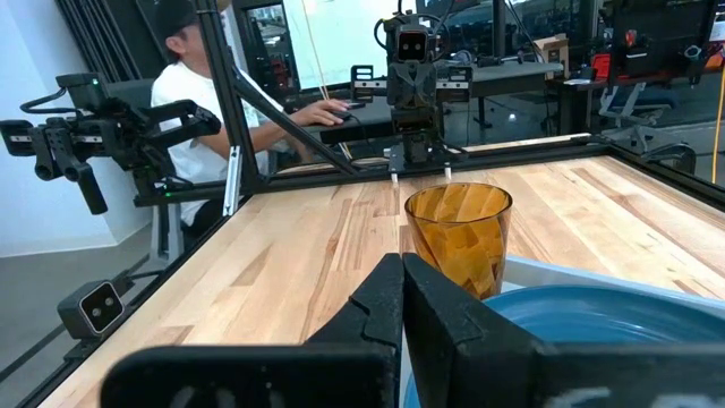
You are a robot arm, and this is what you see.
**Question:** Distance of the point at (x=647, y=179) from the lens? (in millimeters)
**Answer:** 583

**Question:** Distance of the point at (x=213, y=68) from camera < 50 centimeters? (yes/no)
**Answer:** no

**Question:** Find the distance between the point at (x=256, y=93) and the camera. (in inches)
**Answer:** 28.3

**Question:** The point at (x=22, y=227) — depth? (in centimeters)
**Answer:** 263.3

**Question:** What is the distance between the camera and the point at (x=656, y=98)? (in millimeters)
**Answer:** 2702

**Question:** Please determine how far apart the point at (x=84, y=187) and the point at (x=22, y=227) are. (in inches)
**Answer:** 110.1

